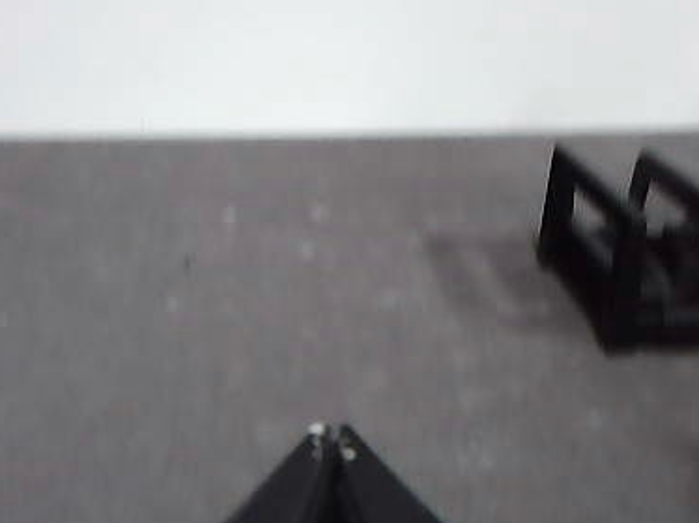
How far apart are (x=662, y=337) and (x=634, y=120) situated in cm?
45.4

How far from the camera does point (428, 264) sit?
0.539m

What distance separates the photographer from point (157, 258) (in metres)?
0.531

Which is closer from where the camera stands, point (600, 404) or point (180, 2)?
point (600, 404)

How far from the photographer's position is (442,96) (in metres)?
0.806

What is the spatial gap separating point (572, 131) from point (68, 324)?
0.550 metres

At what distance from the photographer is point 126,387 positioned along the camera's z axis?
15.75 inches

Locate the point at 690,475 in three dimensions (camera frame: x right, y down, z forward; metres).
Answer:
(0.144, 0.091, 0.361)

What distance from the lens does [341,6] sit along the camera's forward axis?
75.5 centimetres

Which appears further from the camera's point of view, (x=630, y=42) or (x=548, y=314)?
(x=630, y=42)

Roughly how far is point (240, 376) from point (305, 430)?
5.4 cm

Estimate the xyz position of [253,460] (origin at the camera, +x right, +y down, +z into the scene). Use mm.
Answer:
(-41, 84, 355)

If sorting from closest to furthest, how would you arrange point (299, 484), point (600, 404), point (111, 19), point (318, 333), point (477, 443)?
point (299, 484), point (477, 443), point (600, 404), point (318, 333), point (111, 19)

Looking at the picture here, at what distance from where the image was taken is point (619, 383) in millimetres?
422

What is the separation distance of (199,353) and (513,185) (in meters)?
0.339

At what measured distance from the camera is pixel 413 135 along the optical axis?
80.2 cm

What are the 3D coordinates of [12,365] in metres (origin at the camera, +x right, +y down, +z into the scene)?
(-0.165, 0.051, 0.413)

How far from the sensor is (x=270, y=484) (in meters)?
0.108

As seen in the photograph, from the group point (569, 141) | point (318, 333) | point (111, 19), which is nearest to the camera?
point (318, 333)

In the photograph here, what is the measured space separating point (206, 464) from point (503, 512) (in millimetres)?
123

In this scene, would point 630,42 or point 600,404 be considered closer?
point 600,404

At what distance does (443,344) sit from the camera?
44.9 centimetres

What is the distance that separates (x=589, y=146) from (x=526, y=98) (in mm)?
82
